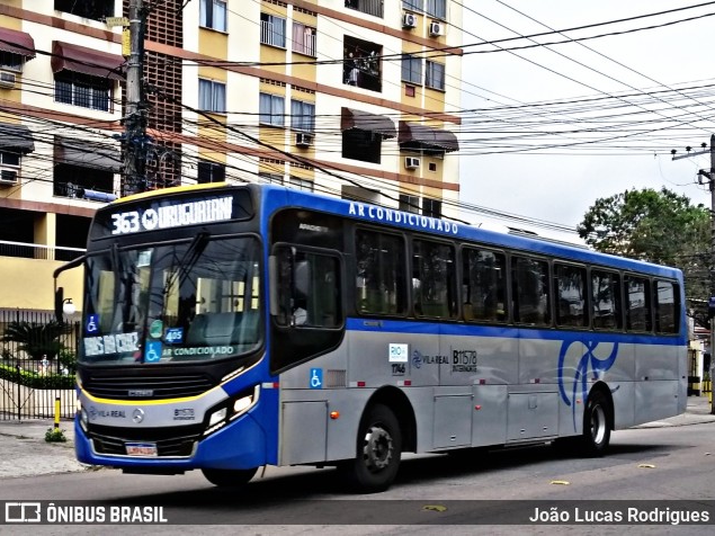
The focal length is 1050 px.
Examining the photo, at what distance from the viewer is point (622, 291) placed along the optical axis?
1908cm

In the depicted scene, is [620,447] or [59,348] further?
[59,348]

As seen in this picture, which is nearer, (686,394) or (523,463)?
(523,463)

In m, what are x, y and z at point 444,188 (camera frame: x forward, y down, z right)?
(46.75, -3.54, 3.87)

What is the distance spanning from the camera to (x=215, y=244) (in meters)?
11.3

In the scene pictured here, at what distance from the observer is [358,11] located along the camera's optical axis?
43.8m

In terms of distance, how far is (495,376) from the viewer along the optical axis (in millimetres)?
15282

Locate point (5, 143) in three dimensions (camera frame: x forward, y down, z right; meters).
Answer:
(33.46, -3.97, -11.26)

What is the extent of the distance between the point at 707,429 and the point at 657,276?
29.1 ft

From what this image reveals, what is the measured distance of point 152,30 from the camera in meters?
36.7

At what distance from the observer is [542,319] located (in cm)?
1655

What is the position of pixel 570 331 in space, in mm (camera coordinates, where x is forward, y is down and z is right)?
(17283, 1049, 3510)

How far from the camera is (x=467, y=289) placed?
48.4 ft

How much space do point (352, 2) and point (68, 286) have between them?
677 inches

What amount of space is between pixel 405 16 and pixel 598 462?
3145 cm

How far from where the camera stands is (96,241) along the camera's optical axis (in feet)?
40.5

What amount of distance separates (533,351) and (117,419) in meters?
7.27

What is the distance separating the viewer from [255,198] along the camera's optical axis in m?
11.3

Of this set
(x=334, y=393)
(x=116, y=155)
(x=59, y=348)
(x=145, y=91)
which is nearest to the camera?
(x=334, y=393)

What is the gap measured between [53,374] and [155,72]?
13.3m

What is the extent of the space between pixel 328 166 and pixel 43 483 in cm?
2826

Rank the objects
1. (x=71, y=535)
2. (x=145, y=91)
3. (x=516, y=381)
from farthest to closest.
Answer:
(x=145, y=91)
(x=516, y=381)
(x=71, y=535)

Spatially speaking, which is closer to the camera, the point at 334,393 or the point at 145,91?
the point at 334,393
